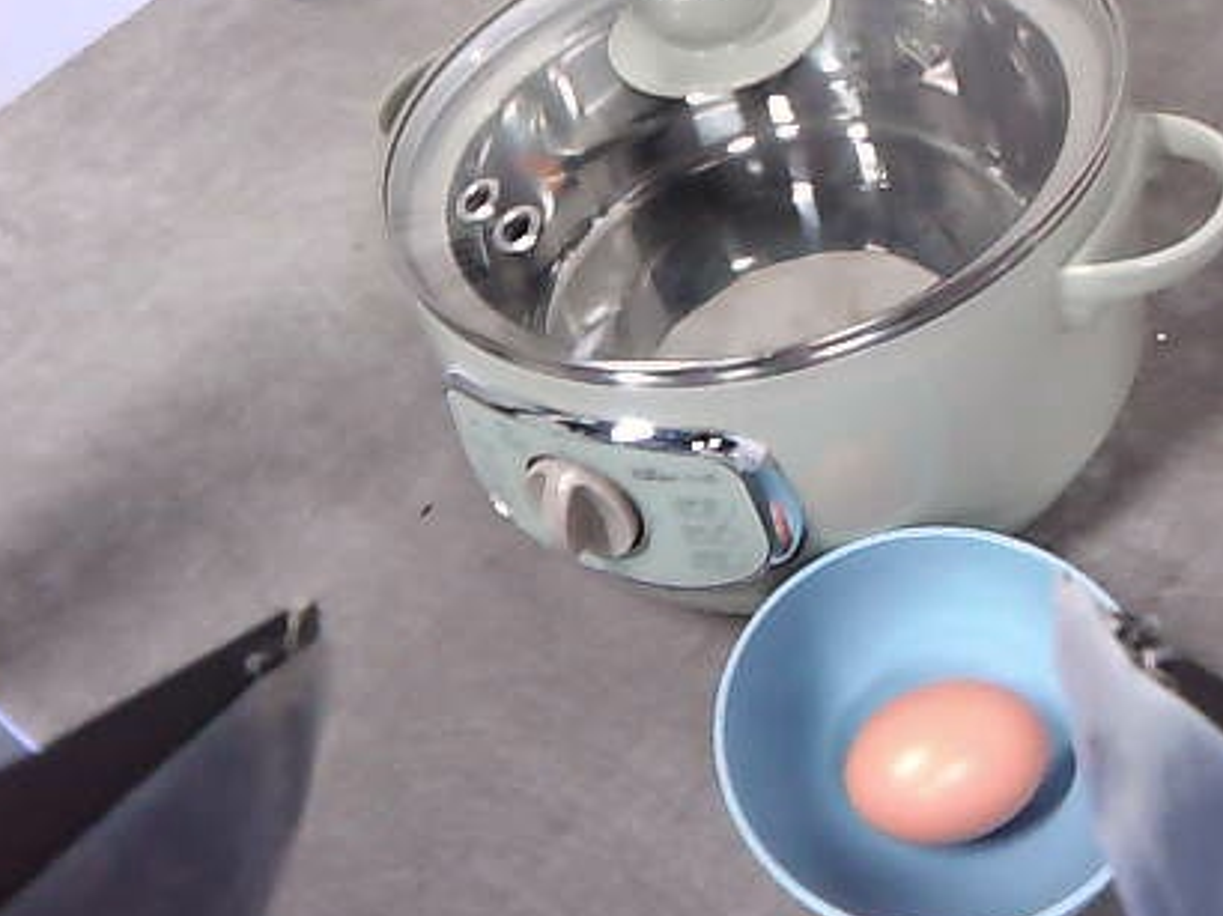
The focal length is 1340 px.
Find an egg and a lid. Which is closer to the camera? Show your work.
Egg: at (950, 756), depth ≈ 36.8 cm
Lid: at (777, 126), depth ≈ 49.9 cm
Compare the depths: 36.8 < 49.9
Answer: egg
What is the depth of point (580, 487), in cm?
38.2
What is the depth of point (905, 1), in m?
0.460
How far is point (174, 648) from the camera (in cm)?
50.8
